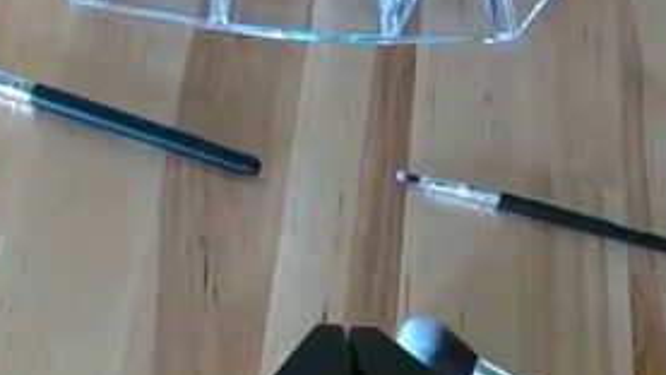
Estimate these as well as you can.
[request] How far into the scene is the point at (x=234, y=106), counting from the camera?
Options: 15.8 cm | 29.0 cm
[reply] 29.0 cm
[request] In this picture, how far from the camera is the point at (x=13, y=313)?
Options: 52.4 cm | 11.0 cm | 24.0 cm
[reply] 24.0 cm
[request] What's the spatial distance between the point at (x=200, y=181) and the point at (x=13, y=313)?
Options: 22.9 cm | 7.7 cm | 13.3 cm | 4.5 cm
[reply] 7.7 cm
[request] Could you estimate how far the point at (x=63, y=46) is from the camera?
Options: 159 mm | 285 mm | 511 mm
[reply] 285 mm
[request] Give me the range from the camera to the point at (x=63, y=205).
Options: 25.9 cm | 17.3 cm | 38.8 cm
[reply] 25.9 cm
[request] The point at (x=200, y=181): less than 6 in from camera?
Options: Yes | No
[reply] No
